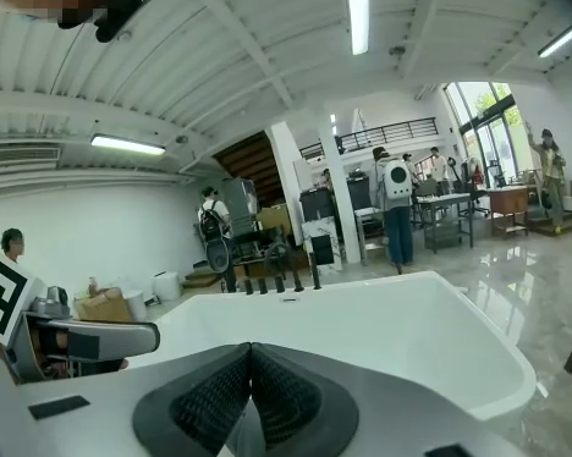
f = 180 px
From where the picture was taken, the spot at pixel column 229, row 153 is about 3.85 m away.
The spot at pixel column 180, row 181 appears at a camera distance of 4.06 m.
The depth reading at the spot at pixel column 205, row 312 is 1.06 m.
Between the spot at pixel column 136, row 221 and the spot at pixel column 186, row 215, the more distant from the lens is the spot at pixel column 186, row 215.
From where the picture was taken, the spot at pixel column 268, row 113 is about 2.96 m away.
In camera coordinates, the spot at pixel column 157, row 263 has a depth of 3.20 m.
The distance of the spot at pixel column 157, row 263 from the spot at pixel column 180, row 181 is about 2.10 m.
